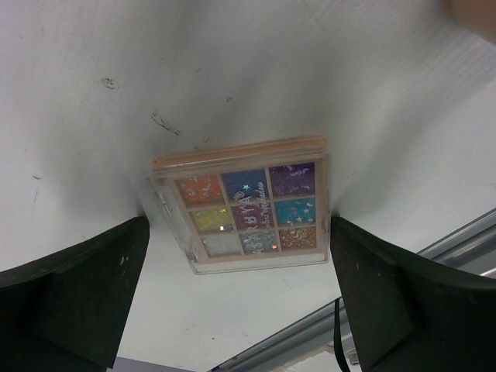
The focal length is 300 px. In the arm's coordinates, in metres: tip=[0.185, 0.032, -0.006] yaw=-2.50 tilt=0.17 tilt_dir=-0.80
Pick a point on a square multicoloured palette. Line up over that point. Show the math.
Square multicoloured palette: pixel (246, 212)
Going straight down, the gripper lands at: (238, 223)
Offset right in the image ≈ 0.004 m
Offset up in the image ≈ 0.011 m
Image right, in the arm's axes = (cos(yaw), sin(yaw)) = (cos(-2.50), sin(-2.50)) = (-0.801, -0.598)
Image up, in the arm's axes = (-sin(yaw), cos(yaw)) = (0.598, -0.801)
Move = offset right · image right + offset up · image up = 0.004 · (-0.801, -0.598) + 0.011 · (0.598, -0.801) = (0.003, -0.011) m
Target = tip + move = (0.185, 0.032) + (0.003, -0.011) = (0.188, 0.021) m
Length of the move = √(0.003² + (-0.011)²) = 0.011 m
Lined up before moving (within 0.02 m)? 0.011 < 0.02, so yes
